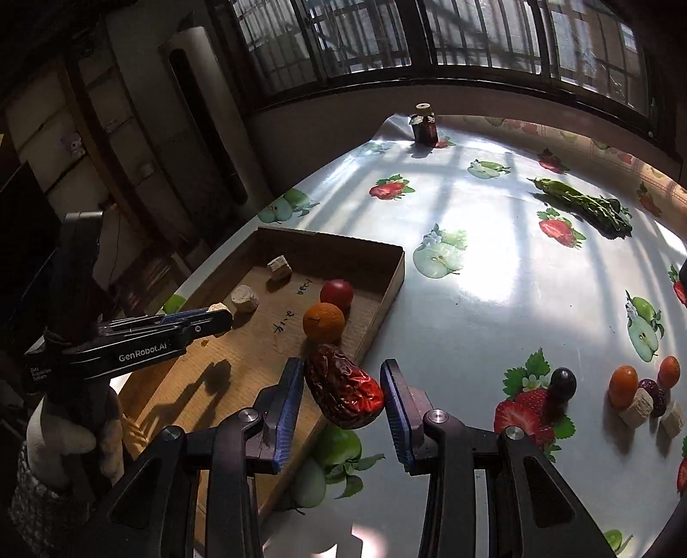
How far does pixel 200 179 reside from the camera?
5.354 feet

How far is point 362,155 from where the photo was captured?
19.82 inches

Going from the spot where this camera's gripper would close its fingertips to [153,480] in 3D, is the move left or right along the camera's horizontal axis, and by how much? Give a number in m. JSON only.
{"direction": "left", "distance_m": 0.053}

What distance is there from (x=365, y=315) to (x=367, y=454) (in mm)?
123

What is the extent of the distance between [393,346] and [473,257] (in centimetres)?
13.6

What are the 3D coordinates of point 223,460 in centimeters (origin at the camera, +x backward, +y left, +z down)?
(-5.6, 3.1, 4.4)

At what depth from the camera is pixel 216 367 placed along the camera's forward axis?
0.240 metres

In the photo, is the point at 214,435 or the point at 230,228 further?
the point at 230,228

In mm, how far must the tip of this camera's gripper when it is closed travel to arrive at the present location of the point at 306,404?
88

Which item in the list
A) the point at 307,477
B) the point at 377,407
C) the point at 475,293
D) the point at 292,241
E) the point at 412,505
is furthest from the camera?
the point at 292,241

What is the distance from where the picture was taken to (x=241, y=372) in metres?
0.230

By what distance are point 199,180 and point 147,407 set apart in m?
1.910

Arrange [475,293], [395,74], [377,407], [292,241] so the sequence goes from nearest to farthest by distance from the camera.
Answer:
1. [377,407]
2. [475,293]
3. [292,241]
4. [395,74]

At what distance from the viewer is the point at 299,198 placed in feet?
1.363

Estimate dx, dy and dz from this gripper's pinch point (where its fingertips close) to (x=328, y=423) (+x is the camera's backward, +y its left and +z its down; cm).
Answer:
(-5.6, 0.9, 6.1)

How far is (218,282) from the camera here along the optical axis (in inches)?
11.83

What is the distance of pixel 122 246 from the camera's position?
143.9 cm

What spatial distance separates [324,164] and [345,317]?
1644 mm

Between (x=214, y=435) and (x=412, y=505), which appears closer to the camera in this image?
(x=214, y=435)

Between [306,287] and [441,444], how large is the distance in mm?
235

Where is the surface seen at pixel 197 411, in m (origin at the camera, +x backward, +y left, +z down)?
(-0.210, 0.137, 0.112)

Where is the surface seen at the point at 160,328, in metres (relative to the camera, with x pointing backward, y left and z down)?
(-0.129, 0.105, 0.019)

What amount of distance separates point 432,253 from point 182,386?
0.309 m

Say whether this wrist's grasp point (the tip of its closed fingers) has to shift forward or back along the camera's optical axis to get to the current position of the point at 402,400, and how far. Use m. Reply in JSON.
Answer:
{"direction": "back", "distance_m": 0.043}

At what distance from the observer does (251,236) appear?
32.8 centimetres

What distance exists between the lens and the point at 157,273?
1.029m
